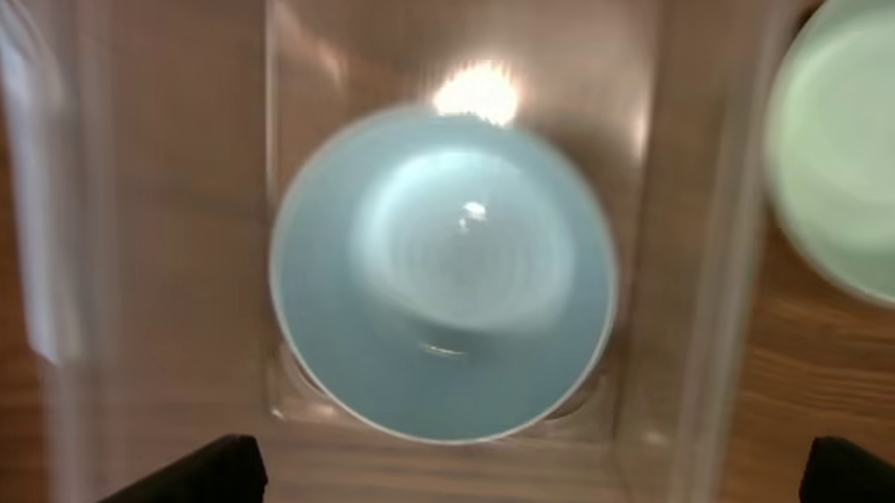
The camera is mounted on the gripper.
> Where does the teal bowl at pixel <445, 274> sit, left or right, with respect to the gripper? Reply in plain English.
The lateral correction needed for the teal bowl at pixel <445, 274> is to the left.
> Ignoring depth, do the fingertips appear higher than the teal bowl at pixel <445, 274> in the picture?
No.
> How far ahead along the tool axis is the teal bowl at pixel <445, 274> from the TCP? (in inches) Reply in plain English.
Measured along the approach axis, the fingertips are short of the teal bowl at pixel <445, 274> by 5.6 in.
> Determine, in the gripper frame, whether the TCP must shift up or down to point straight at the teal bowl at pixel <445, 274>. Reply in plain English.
In the gripper's frame, pointing straight at the teal bowl at pixel <445, 274> requires the gripper to move down.
